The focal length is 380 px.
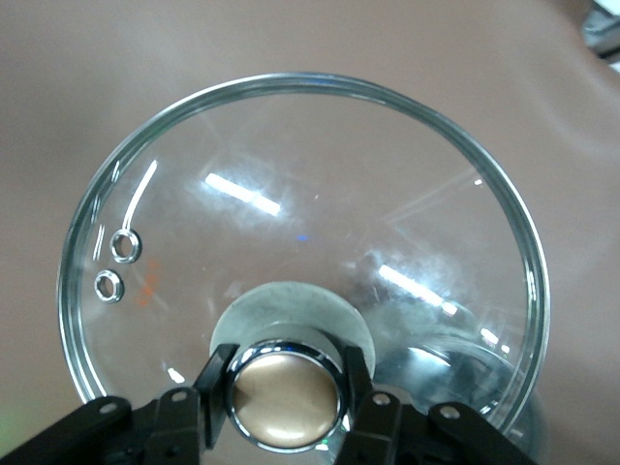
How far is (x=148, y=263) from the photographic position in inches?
7.88

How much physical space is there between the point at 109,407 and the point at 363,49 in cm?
46.9

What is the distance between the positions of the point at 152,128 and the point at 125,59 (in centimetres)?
36.7

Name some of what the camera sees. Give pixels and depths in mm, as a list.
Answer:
- copper knob (287, 400): 134 mm

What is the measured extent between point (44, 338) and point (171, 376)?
432 mm

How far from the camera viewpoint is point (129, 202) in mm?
188

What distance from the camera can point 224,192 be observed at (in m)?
0.207

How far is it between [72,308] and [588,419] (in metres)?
0.671

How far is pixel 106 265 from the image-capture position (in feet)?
0.640

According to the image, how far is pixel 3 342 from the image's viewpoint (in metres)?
0.520

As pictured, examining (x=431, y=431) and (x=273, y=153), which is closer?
(x=431, y=431)

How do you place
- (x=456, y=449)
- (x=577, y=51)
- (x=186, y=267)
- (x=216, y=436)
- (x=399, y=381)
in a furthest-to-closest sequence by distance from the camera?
(x=577, y=51) > (x=399, y=381) > (x=186, y=267) > (x=216, y=436) > (x=456, y=449)

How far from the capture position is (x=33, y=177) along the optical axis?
48.3cm

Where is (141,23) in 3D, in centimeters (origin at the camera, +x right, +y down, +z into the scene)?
(-21.0, -26.1, 45.6)

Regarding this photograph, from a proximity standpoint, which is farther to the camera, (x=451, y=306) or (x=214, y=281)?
(x=451, y=306)

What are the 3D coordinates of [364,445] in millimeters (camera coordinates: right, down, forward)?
(12, 49, 87)

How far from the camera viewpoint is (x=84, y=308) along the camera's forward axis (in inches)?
7.74

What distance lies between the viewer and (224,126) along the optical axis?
0.195 meters
